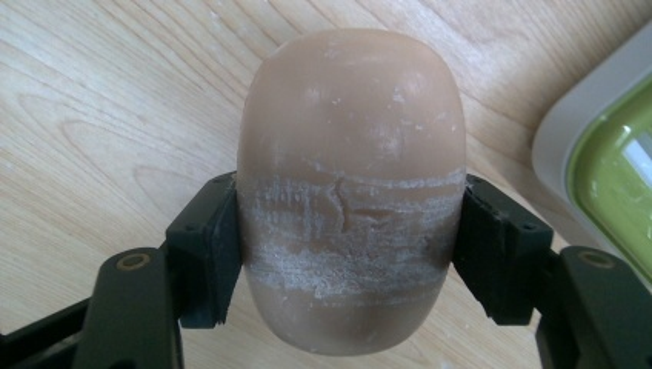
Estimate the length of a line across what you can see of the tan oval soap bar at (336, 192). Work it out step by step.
True size ≈ 4.9 cm
Endpoints: (237, 192), (462, 192)
Size in the image = 462 - 237 = 225 px
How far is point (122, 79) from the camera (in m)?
0.118
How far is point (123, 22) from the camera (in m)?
0.111
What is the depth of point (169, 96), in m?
0.120
